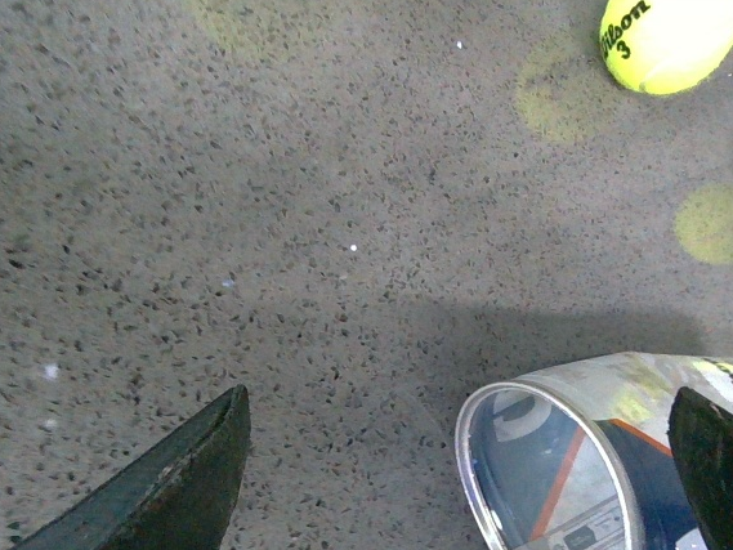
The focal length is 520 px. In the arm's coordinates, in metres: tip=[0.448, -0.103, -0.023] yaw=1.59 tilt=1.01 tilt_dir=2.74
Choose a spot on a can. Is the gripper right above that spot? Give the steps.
Can: at (535, 499)
Spot straight below the gripper: (301, 437)
Error right in the picture ~ 0.089 m
Error up in the picture ~ -0.017 m
Picture right, in the arm's axes = (cos(yaw), sin(yaw)) = (cos(1.59), sin(1.59)) = (-0.019, 1.000)
Picture up, in the arm's axes = (-sin(yaw), cos(yaw)) = (-1.000, -0.019)
Move = error right * picture right + error up * picture up = 0.089 * (-0.019, 1.000) + (-0.017) * (-1.000, -0.019) = (0.015, 0.089) m
Target = tip + move = (0.448, -0.103) + (0.015, 0.089) = (0.463, -0.014) m
Distance to move = sqrt(0.015**2 + 0.089**2) = 0.090 m
Lined up (within 0.02 m)? 0.090 >= 0.02, so no
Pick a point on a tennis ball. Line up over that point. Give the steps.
Tennis ball: at (667, 35)
Spot straight below the gripper: (301, 437)
Error right in the picture ~ 0.148 m
Error up in the picture ~ 0.203 m
Picture right, in the arm's axes = (cos(yaw), sin(yaw)) = (cos(1.59), sin(1.59)) = (-0.019, 1.000)
Picture up, in the arm's axes = (-sin(yaw), cos(yaw)) = (-1.000, -0.019)
Move = error right * picture right + error up * picture up = 0.148 * (-0.019, 1.000) + 0.203 * (-1.000, -0.019) = (-0.206, 0.144) m
Target = tip + move = (0.448, -0.103) + (-0.206, 0.144) = (0.242, 0.041) m
Distance to move = sqrt((-0.206)**2 + 0.144**2) = 0.251 m
Lined up already (within 0.02 m)? 0.251 >= 0.02, so no
